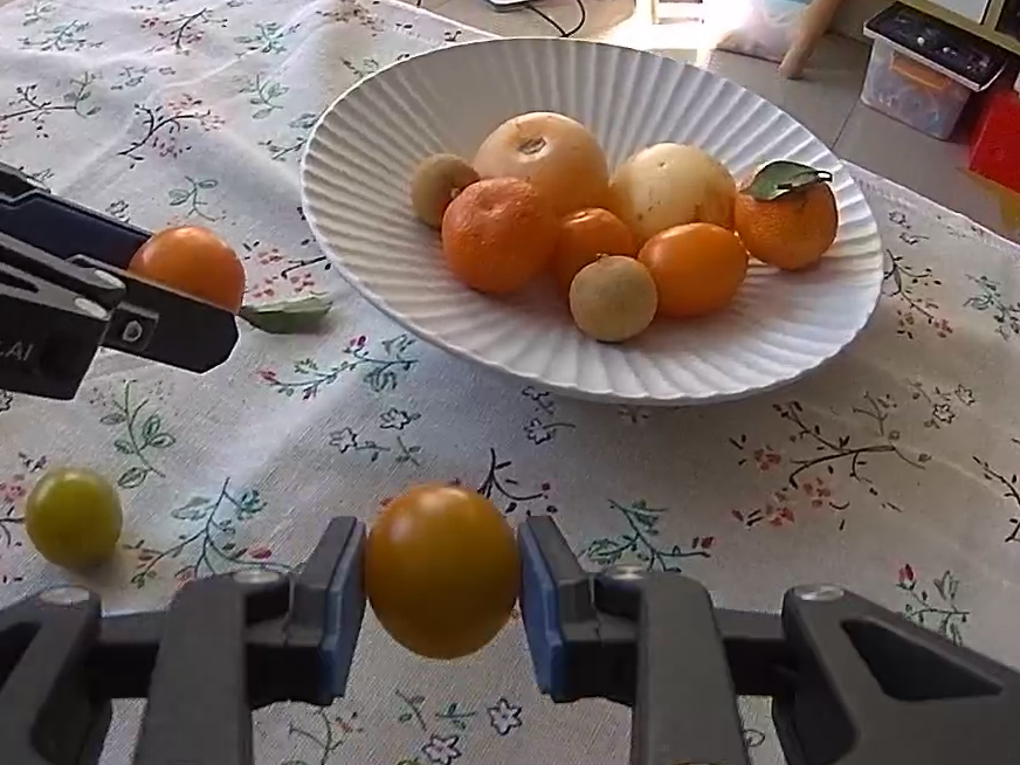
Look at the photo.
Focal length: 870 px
Q1. Please tell me whether the yellow-green fruit near [73, 511] or the green leaf near [774, 178] is farther from the camera.
A1. Of the yellow-green fruit near [73, 511] and the green leaf near [774, 178], the one sitting further away is the green leaf.

Q2. Width of the small orange fruit near [495, 232] please. Use centimetres. Round it.
A2. The small orange fruit near [495, 232] is approximately 4 centimeters in width.

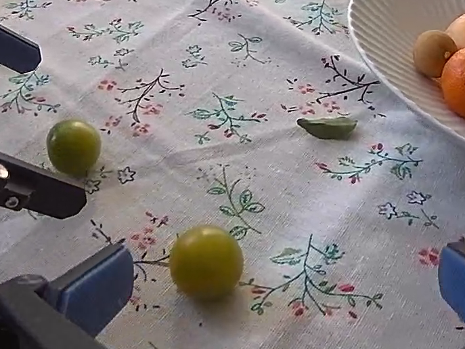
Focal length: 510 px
Q3. Please tell me whether the yellow-green fruit near [205, 255] or the flowered cloth near [189, 26] is farther from the camera.
A3. Of the yellow-green fruit near [205, 255] and the flowered cloth near [189, 26], the one sitting further away is the flowered cloth.

Q4. Width of the yellow-green fruit near [205, 255] please. Use centimetres. Round it.
A4. The yellow-green fruit near [205, 255] is approximately 3 centimeters in width.

